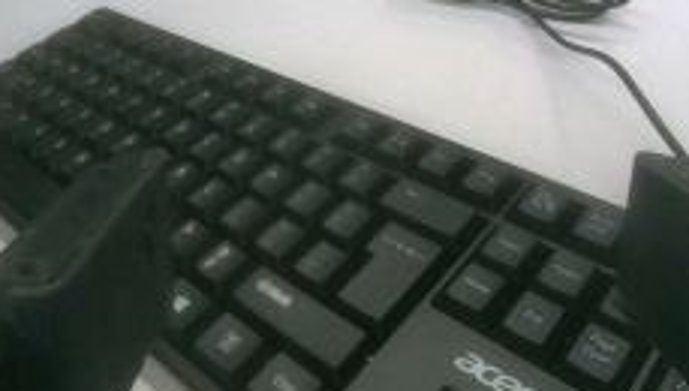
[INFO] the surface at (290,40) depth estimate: 36.4 cm
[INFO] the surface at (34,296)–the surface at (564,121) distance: 25.0 cm
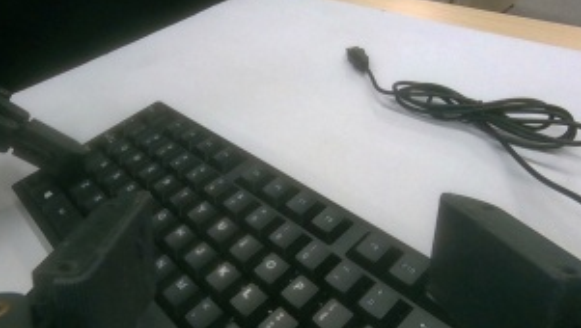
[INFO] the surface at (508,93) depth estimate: 33.4 cm
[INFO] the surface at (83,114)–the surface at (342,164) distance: 24.0 cm
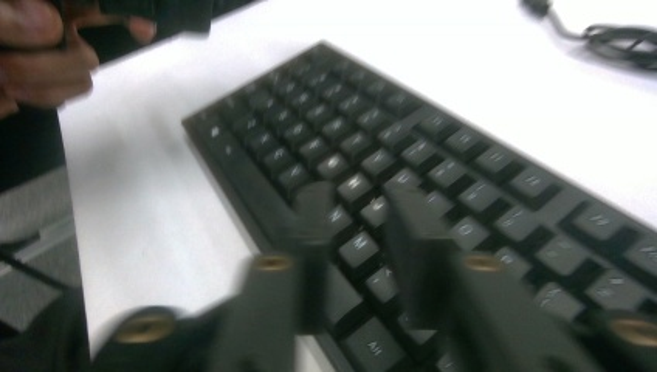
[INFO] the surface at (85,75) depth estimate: 18.9 cm
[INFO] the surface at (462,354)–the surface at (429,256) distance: 1.9 cm
